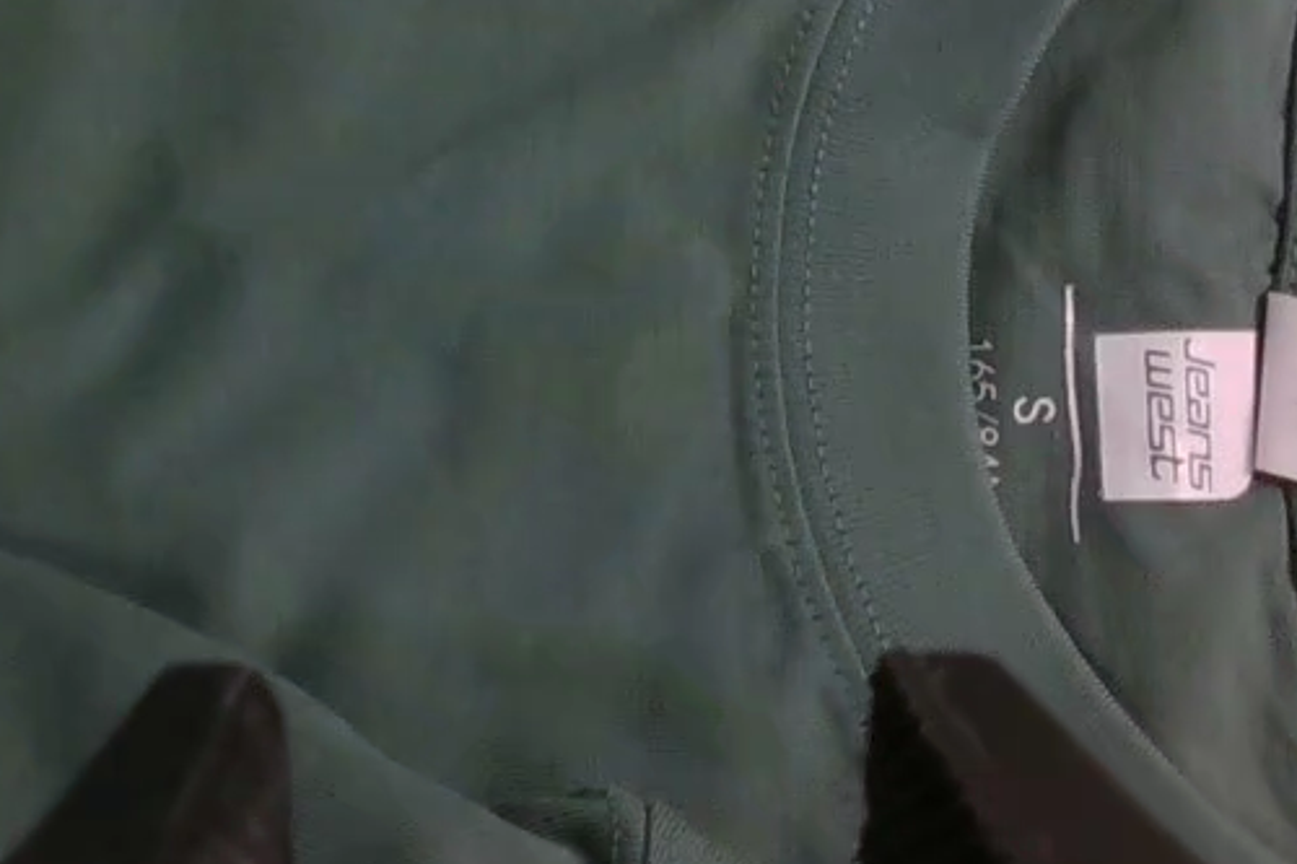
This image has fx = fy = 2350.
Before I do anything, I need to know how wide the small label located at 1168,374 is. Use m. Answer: 0.018
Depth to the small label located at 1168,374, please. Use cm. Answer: 28.0
